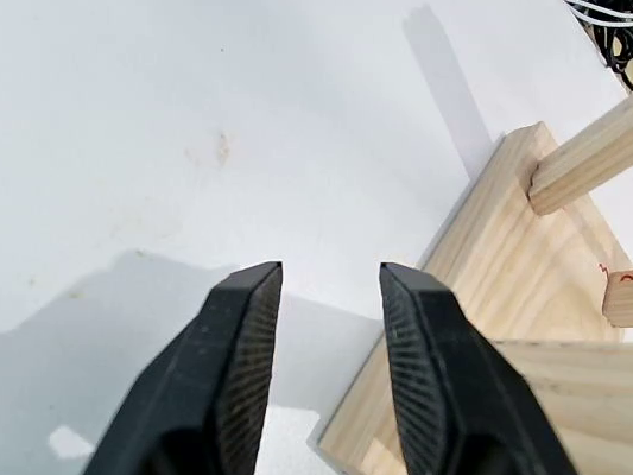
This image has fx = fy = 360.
Operator: Give me the depth of the spot at pixel 8,407.
a. 42.7 centimeters b. 15.8 centimeters c. 26.0 centimeters d. 9.6 centimeters
Robot: d.
Operator: Camera distance of the spot at pixel 216,168?
a. 14.3 centimeters b. 28.8 centimeters
Robot: a.
Operator: Looking at this photo, what's the depth of the spot at pixel 31,270?
a. 5.8 centimeters b. 10.7 centimeters c. 19.9 centimeters d. 36.8 centimeters
Robot: b.
Operator: I want to know how far the spot at pixel 627,283 is from the camera.
a. 4.8 centimeters b. 10.1 centimeters c. 21.4 centimeters
Robot: c.
Operator: Of the two, the spot at pixel 1,203 and the spot at pixel 462,2, which one is farther back?
a. the spot at pixel 462,2 b. the spot at pixel 1,203
Robot: a.
Operator: Range to the spot at pixel 107,203?
a. 24.1 centimeters b. 12.1 centimeters
Robot: b.
